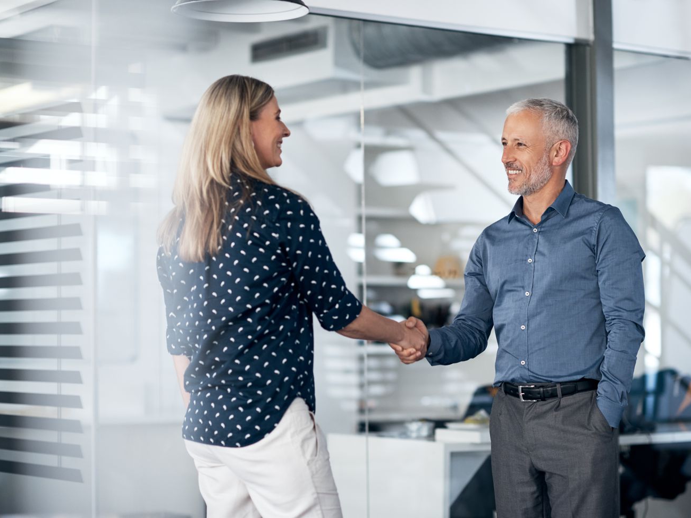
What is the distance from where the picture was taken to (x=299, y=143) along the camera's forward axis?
639 cm

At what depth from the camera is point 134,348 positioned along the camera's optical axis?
372 centimetres

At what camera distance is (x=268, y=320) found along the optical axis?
7.65 feet

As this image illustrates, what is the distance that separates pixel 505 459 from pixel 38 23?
92.0 inches

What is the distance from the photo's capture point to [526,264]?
3.01m

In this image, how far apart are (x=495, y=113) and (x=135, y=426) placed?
3.00 meters

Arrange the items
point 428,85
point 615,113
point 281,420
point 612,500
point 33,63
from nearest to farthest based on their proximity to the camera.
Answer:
point 281,420, point 612,500, point 33,63, point 615,113, point 428,85

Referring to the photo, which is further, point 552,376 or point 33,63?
point 33,63

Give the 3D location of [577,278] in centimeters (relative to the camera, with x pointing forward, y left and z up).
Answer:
(291, -71, -6)

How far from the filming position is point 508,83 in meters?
5.27

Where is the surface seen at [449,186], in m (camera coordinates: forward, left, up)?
(6.41, -0.70, 0.49)

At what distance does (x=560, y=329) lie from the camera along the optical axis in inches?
114

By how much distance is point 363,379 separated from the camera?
256 inches

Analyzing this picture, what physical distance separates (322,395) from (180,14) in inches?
116

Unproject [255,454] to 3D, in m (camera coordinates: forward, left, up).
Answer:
(2.33, 0.22, -0.48)

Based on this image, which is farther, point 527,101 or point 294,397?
point 527,101

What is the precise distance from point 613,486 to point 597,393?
293 millimetres

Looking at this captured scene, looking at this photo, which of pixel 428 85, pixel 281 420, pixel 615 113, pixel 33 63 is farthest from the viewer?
pixel 428 85

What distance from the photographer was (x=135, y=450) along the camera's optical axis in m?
3.73

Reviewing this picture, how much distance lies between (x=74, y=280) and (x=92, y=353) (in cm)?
28

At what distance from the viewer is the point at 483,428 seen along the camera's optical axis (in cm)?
457

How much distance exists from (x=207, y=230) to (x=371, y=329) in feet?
1.79

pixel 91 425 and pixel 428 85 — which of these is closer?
pixel 91 425
